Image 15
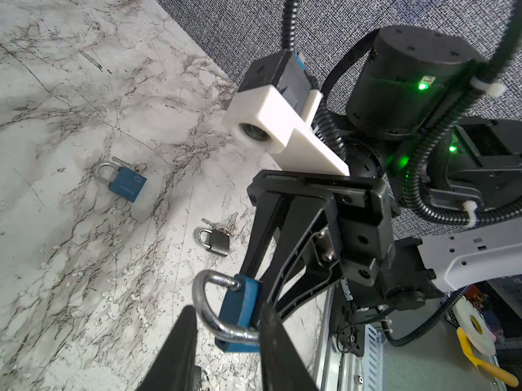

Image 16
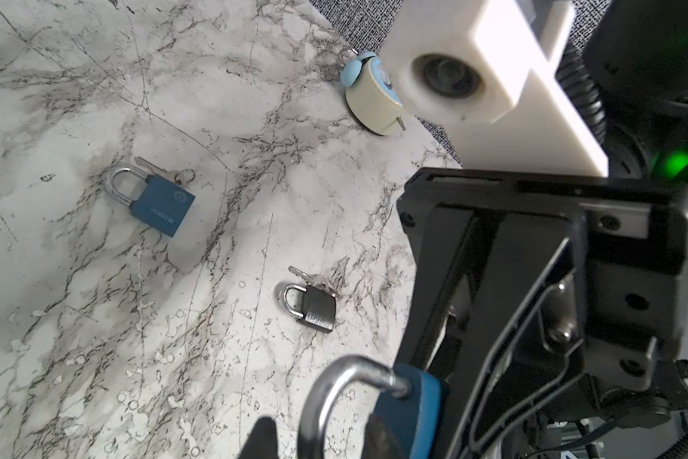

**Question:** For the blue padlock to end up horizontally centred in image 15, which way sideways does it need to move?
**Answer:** right

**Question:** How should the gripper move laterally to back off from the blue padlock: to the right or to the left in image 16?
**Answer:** right

